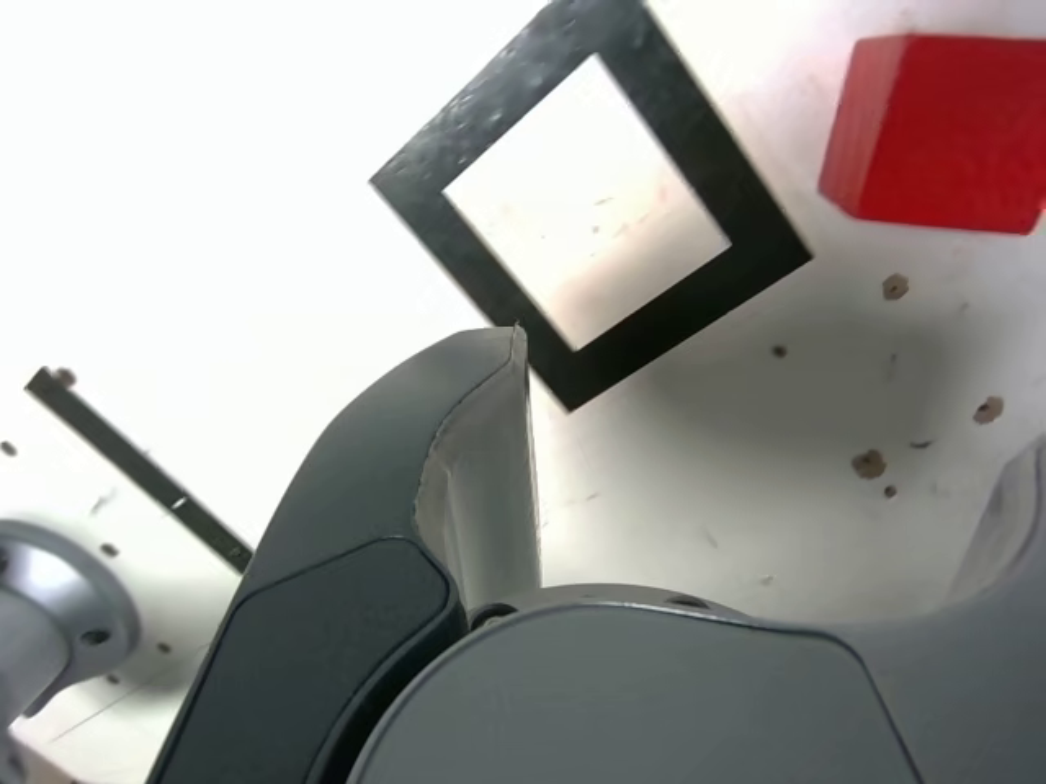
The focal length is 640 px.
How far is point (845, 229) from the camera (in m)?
0.190
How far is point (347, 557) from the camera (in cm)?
7.2
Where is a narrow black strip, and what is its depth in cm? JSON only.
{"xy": [139, 466], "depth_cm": 28.8}
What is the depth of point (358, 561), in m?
0.072
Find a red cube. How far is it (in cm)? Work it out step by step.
Pixel: (940, 133)
Edges: (930, 227), (940, 34)
Apparent size = sqrt((940 - 930)^2 + (227 - 34)^2) = 193 px
True size ≈ 4.0 cm
Distance from the camera = focal length * true size / apparent size = 640 * 4.0 / 193 = 13.3 cm
